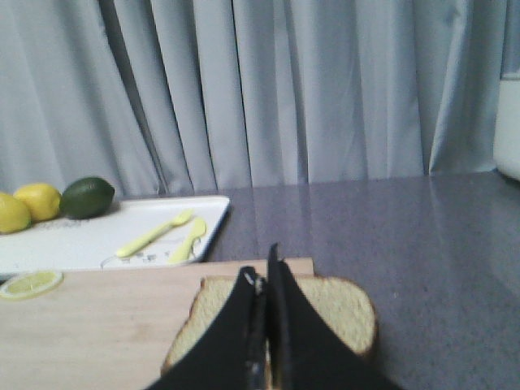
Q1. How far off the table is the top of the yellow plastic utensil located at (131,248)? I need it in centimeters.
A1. 1.6

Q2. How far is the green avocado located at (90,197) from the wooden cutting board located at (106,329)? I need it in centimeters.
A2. 37.3

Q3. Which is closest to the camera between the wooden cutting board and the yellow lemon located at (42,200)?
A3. wooden cutting board

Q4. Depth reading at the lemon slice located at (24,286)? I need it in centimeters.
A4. 41.1

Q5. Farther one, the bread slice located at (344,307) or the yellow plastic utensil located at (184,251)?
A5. yellow plastic utensil

